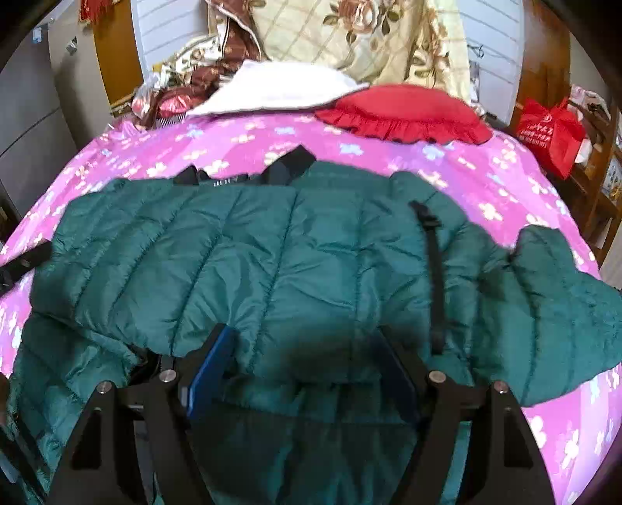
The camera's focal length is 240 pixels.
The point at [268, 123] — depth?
roughly 46.2 cm

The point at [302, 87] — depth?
roughly 46.6 cm

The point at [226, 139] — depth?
roughly 42.6 cm

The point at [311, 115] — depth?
roughly 48.2 cm

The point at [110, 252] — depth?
roughly 16.1 cm

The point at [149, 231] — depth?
roughly 17.3 cm

